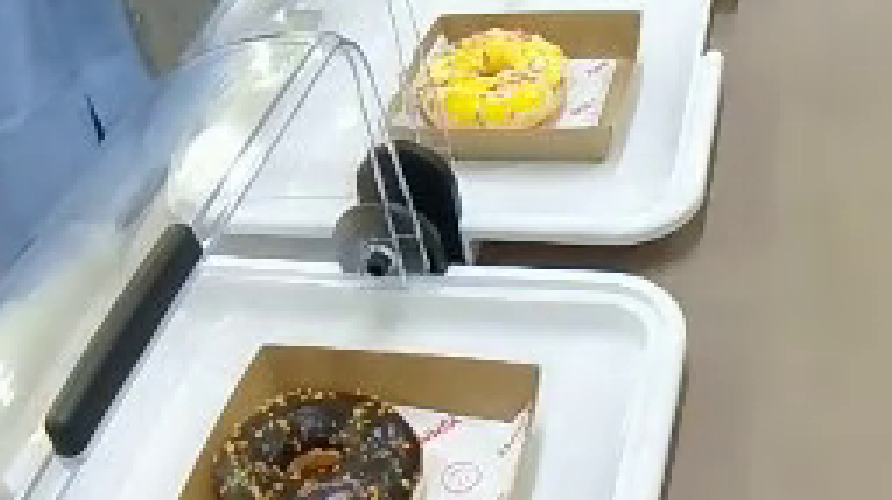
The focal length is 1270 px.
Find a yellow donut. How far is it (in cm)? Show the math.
Pixel: (494, 82)
Opposite edges: (422, 76), (565, 82)
Span in the image = sqrt((565 - 422)**2 + (82 - 76)**2) = 143 px
True span ~ 8.8 cm
Distance from the camera = focal length * true span / span in the image = 1270 * 8.8 / 143 = 78.2 cm
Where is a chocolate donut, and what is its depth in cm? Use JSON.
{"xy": [330, 456], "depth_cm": 54.2}
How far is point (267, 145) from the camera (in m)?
0.482
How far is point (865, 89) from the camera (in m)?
0.780
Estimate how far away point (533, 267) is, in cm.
67.3
